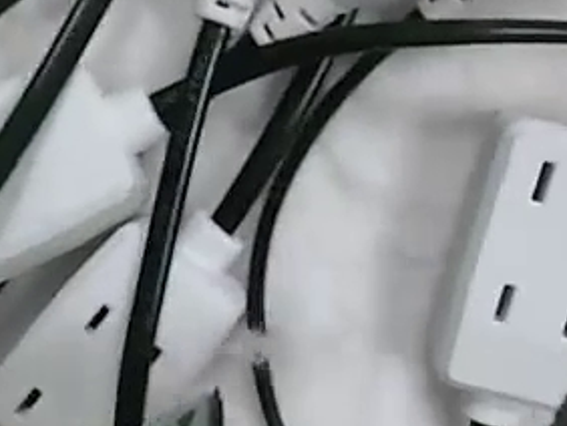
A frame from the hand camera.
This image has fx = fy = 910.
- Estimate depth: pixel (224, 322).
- 16.9cm.
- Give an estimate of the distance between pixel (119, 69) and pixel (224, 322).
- 5.0cm.
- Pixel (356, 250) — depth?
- 16.6cm.
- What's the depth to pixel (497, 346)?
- 16.1cm.
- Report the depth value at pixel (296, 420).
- 17.6cm.
